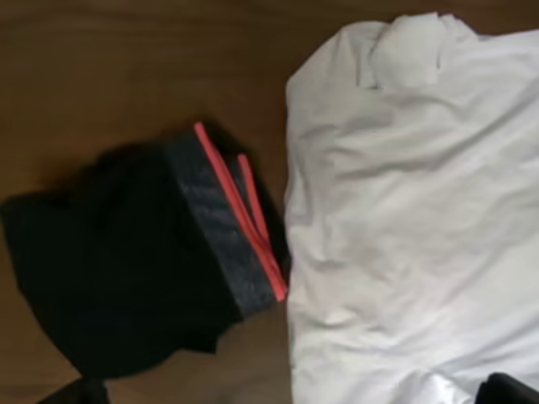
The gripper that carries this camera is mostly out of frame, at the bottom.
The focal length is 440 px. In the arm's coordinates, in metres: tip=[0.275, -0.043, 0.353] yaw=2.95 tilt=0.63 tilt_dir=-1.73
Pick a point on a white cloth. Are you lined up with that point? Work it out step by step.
White cloth: at (504, 214)
Spot straight below the gripper: (298, 336)
Gap right in the image ≈ 0.219 m
Gap up in the image ≈ 0.129 m
Image right, in the arm's axes = (cos(yaw), sin(yaw)) = (cos(2.95), sin(2.95)) = (-0.982, 0.190)
Image up, in the arm's axes = (-sin(yaw), cos(yaw)) = (-0.190, -0.982)
Move = gap right × image right + gap up × image up = 0.219 × (-0.982, 0.190) + 0.129 × (-0.190, -0.982) = (-0.240, -0.085) m
Target = tip + move = (0.275, -0.043) + (-0.240, -0.085) = (0.035, -0.128) m
Length of the move = √((-0.240)² + (-0.085)²) = 0.255 m
Lined up (within 0.02 m)? 0.255 ≥ 0.02, so no
